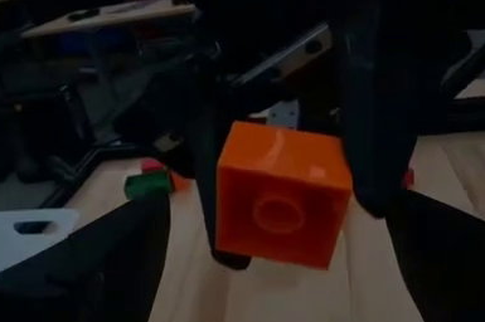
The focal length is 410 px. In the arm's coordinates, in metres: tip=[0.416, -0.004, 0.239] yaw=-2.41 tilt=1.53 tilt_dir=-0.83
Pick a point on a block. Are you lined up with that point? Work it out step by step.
Block: at (284, 198)
Going straight down, the gripper lands at: (286, 209)
Offset right in the image: about -0.001 m
Offset up in the image: about -0.011 m, after correcting for the viewing angle (in raw pixels, the point is above the landing spot)
Image right, in the arm's axes = (cos(yaw), sin(yaw)) = (cos(-2.41), sin(-2.41)) = (-0.744, -0.668)
Image up, in the arm's axes = (-sin(yaw), cos(yaw)) = (0.668, -0.744)
Move = offset right * image right + offset up * image up = -0.001 * (-0.744, -0.668) + (-0.011) * (0.668, -0.744) = (-0.007, 0.009) m
Goal = tip + move = (0.416, -0.004) + (-0.007, 0.009) = (0.409, 0.005) m
Distance to move = sqrt((-0.007)^2 + 0.009^2) = 0.011 m
Lined up (within 0.02 m)? 0.011 < 0.02, so yes
